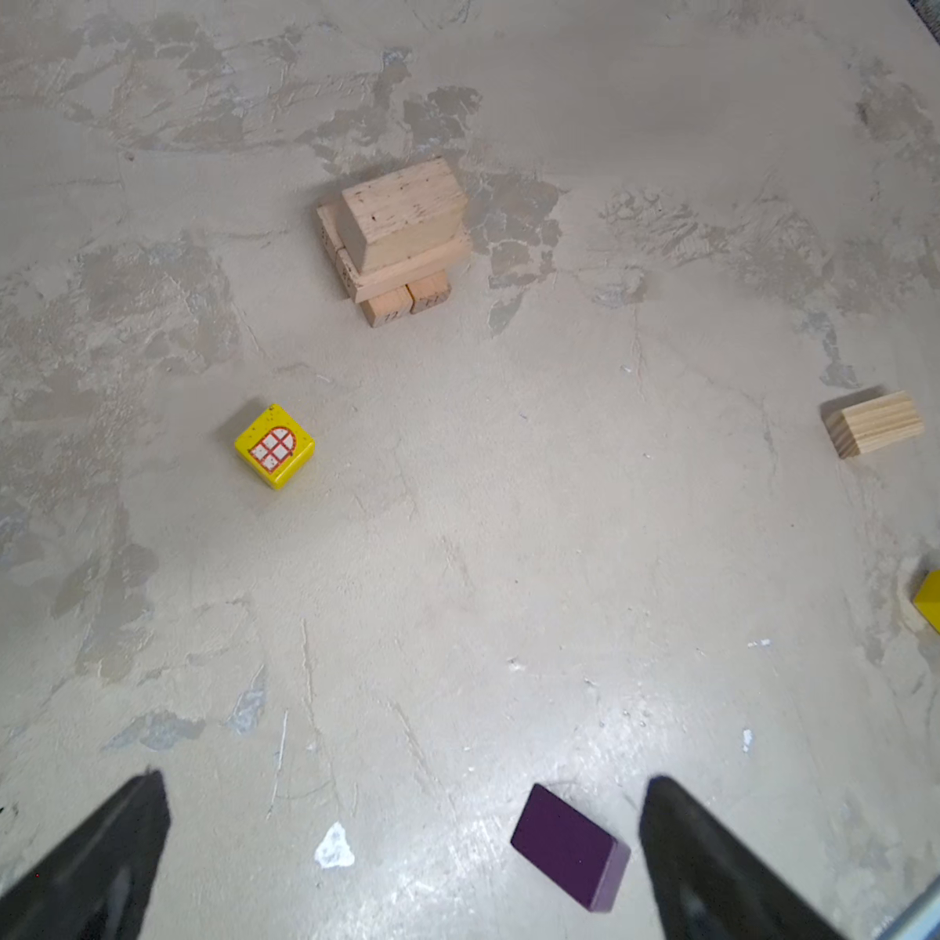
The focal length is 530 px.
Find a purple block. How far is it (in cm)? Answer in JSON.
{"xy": [572, 850], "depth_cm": 24.1}
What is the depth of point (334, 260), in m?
0.30
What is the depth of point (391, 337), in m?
0.31
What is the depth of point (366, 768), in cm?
25.2
